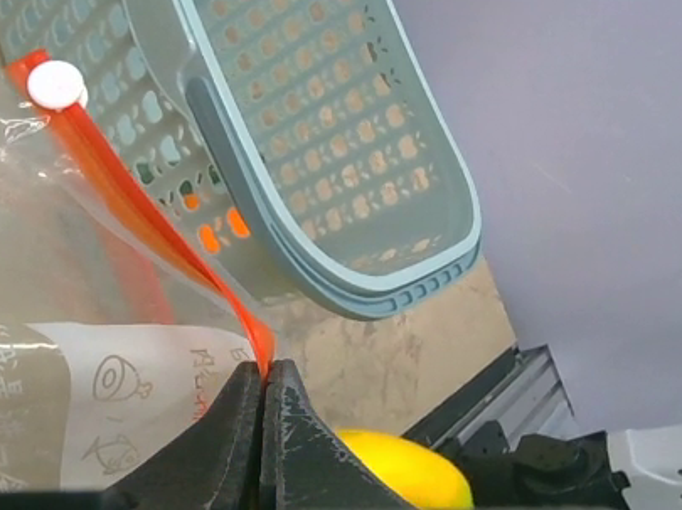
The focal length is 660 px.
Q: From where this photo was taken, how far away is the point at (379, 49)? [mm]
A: roughly 419 mm
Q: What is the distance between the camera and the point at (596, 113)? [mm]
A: roughly 743 mm
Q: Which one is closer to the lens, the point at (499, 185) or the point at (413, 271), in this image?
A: the point at (413, 271)
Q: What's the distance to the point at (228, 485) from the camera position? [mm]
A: roughly 78 mm
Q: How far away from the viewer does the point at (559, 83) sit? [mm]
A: roughly 759 mm
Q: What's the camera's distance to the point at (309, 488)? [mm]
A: roughly 77 mm
